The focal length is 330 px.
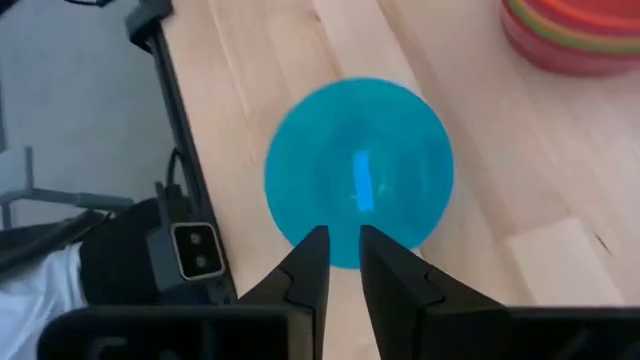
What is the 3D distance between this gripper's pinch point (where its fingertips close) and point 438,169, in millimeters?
126

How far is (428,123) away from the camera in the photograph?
0.202 meters

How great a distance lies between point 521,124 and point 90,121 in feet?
6.119

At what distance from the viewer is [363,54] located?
0.853 ft

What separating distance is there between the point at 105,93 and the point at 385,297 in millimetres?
1873

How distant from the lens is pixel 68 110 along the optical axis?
1.651 meters

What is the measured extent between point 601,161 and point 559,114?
37 millimetres

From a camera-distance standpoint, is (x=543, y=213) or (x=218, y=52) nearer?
(x=543, y=213)

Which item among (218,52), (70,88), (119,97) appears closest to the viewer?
(218,52)

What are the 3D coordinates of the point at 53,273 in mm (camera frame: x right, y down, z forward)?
(-527, 183, 642)

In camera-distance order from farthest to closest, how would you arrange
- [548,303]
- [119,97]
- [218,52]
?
[119,97]
[218,52]
[548,303]

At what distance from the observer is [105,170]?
1481mm

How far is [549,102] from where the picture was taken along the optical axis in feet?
0.683

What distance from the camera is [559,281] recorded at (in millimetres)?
194

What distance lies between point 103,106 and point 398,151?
5.725 ft

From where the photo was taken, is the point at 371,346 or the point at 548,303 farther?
the point at 371,346

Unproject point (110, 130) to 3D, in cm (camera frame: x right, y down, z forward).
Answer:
(-97.0, -24.3, 151.1)

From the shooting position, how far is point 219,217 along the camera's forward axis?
289mm

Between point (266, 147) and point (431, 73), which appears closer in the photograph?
point (431, 73)

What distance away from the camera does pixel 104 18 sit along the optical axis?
165.3 cm

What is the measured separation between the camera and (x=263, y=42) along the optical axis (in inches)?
11.72

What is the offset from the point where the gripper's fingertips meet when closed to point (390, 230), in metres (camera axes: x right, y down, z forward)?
(0.041, 0.016, 0.120)

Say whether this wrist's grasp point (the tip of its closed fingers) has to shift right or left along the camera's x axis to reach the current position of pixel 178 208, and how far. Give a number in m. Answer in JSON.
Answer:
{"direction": "left", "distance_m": 0.123}

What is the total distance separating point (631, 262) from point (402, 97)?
16.1cm

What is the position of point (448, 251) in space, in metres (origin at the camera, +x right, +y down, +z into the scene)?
(0.088, 0.047, 0.218)

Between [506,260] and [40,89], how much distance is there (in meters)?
2.338

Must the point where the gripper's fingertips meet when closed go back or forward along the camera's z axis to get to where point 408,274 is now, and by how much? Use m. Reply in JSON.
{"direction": "back", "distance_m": 0.038}
